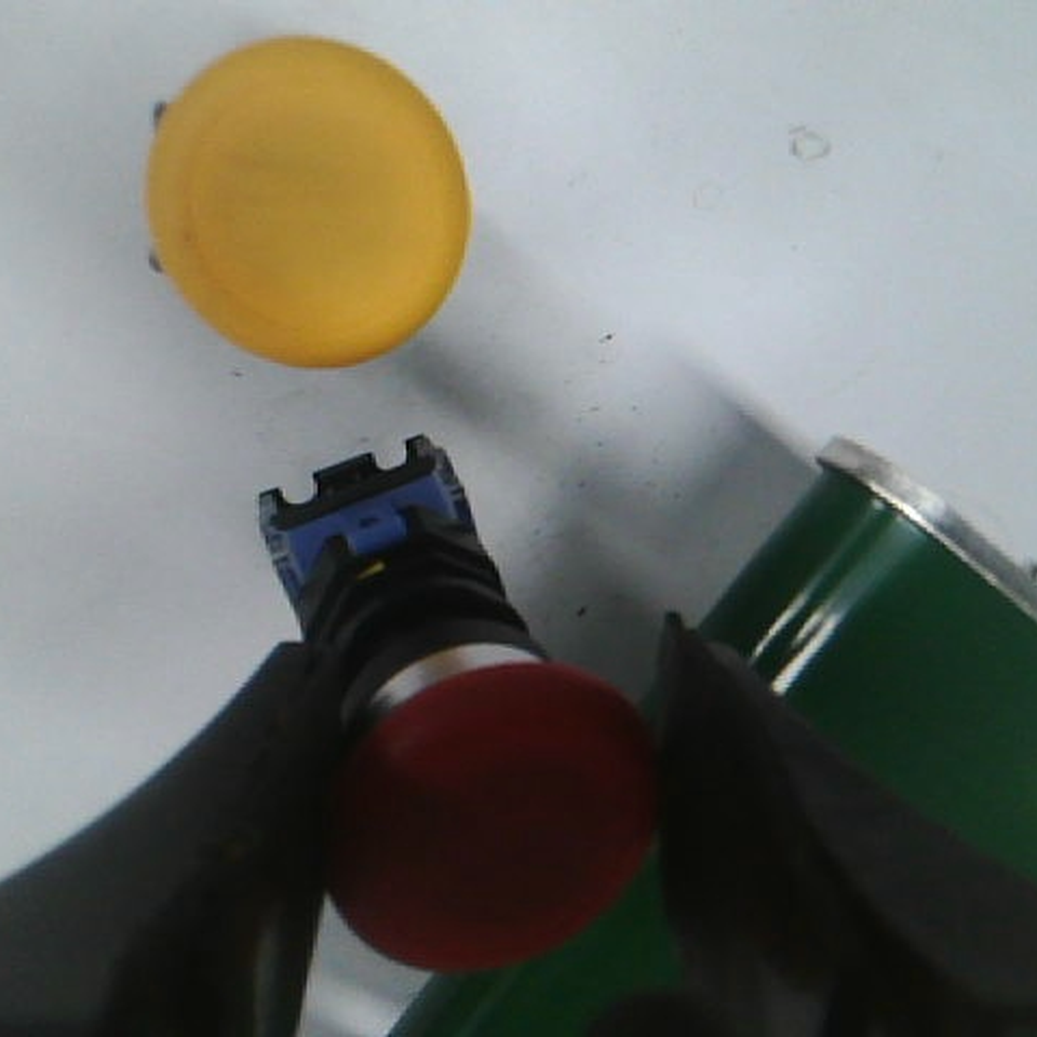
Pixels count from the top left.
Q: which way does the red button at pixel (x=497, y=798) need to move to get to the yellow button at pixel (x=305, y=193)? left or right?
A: Left
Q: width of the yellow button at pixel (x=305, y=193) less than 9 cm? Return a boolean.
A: True
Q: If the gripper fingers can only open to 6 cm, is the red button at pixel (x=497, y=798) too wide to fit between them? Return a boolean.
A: False
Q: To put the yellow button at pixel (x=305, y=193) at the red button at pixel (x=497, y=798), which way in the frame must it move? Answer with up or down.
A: Down
